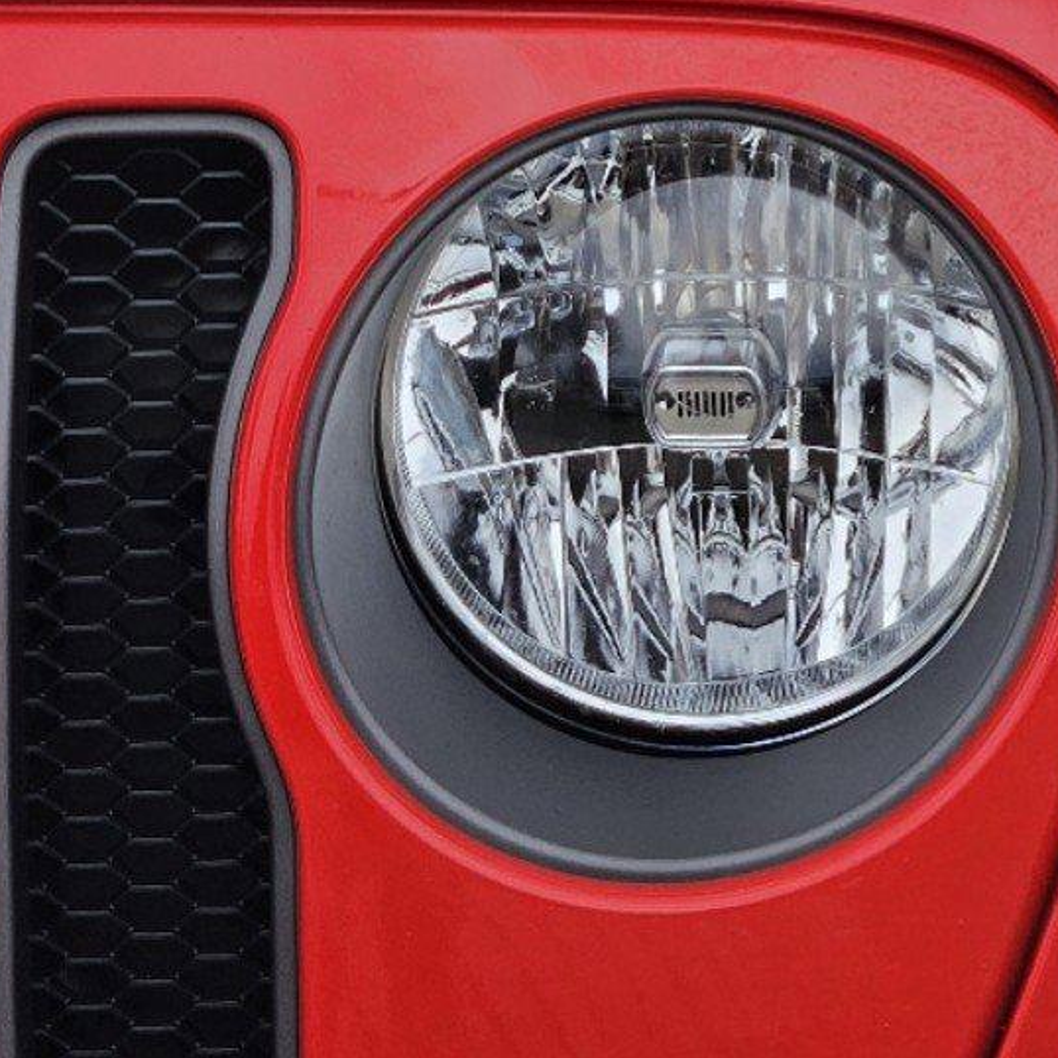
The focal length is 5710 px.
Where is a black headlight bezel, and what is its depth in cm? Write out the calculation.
Location: (604, 762)
Edge pixels: (303, 573), (1013, 667)
Span in the image = √((1013 − 303)² + (667 − 573)²) = 716 px
Real span ≈ 20.2 cm
Depth = focal length × real span / span in the image = 5710 × 20.2 / 716 = 161.1 cm
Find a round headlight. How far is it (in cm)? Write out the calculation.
Location: (699, 425)
Edge pixels: (384, 382), (1013, 463)
Span in the image = √((1013 − 384)² + (463 − 382)²) = 634 px
Real span ≈ 18.0 cm
Depth = focal length × real span / span in the image = 5710 × 18.0 / 634 = 162.1 cm
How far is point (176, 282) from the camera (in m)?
1.61
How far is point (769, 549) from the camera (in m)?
1.63
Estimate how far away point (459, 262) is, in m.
1.61
